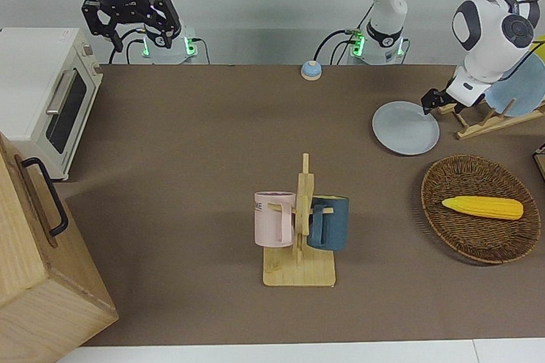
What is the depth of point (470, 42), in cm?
83.6
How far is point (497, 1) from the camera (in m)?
0.832
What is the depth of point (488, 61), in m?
0.810
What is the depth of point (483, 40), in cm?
81.0
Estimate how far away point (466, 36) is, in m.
0.842
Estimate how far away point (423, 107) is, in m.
1.017
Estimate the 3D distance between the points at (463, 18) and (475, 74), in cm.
12.4
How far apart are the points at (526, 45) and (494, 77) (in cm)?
10.1
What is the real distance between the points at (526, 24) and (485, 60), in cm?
9.6
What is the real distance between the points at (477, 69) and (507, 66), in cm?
5.9
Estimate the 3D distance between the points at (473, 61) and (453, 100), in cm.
15.5
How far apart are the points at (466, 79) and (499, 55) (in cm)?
10.1
